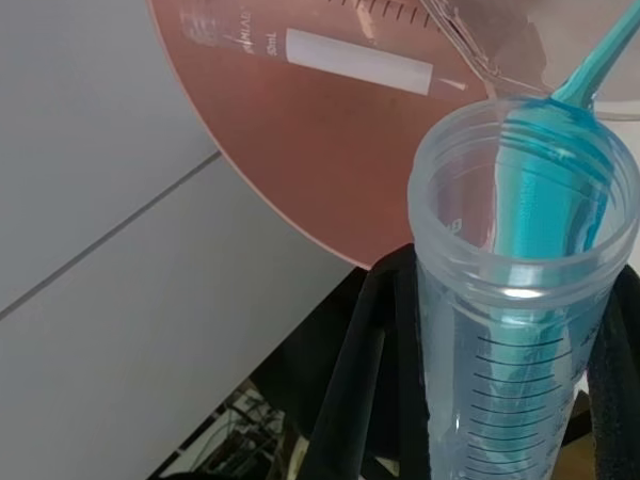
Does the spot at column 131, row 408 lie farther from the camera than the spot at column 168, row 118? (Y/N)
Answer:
Y
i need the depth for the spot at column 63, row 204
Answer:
Around 385 millimeters
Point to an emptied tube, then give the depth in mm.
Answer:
column 314, row 29, 239 millimeters
